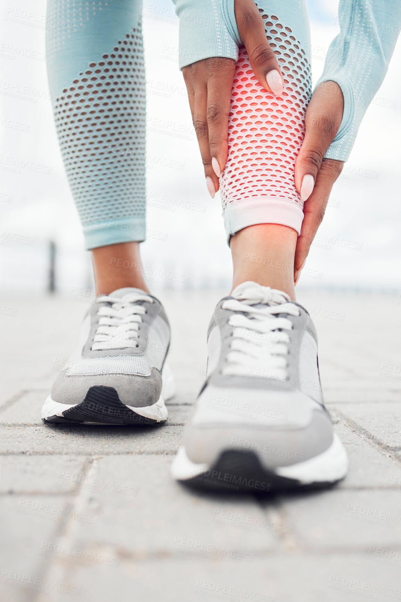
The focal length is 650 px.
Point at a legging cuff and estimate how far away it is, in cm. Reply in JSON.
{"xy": [261, 214], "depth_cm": 59.7}
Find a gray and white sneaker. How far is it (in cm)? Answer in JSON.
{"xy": [260, 401], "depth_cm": 49.9}
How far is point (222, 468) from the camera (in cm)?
46.8
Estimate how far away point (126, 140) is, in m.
0.76
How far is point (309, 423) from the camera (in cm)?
49.5
